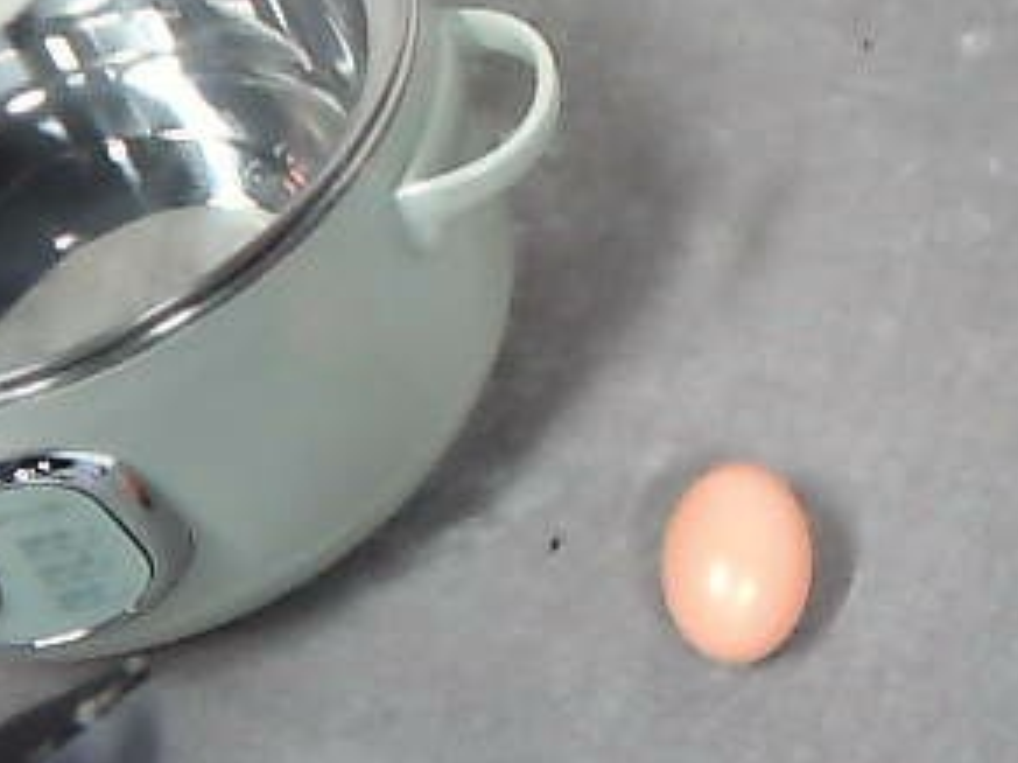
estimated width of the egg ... 41 mm
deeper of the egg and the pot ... the pot
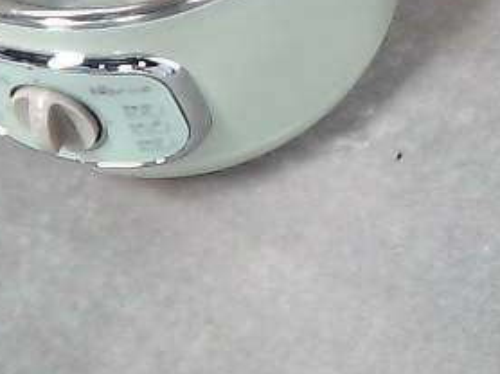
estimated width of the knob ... 40 mm
